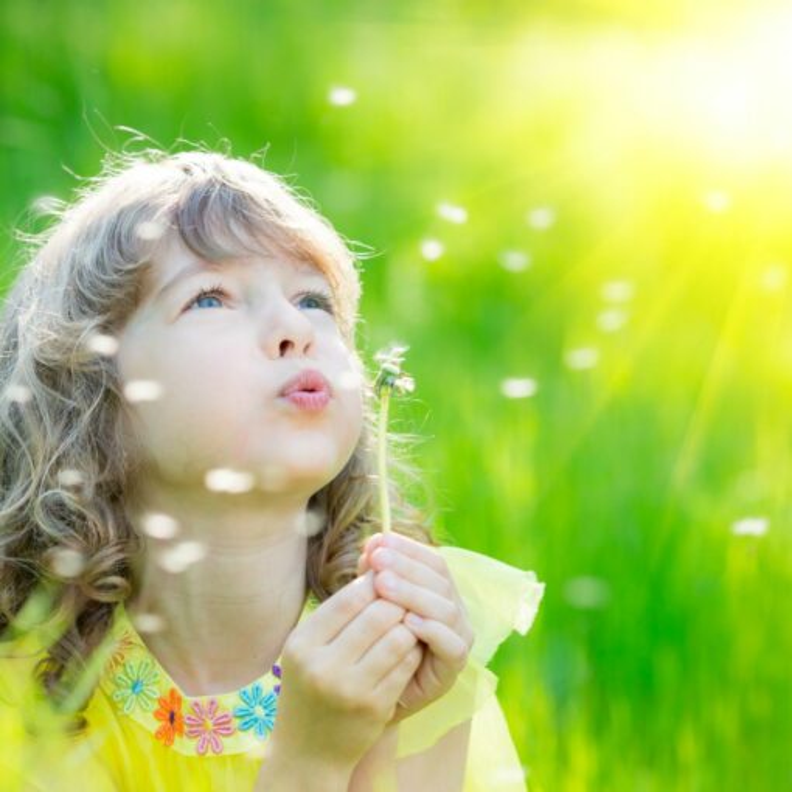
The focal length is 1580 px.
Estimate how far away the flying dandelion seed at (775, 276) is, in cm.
380.5
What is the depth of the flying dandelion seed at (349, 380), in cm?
200.4
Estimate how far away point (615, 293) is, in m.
3.861
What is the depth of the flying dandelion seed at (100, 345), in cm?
217.2
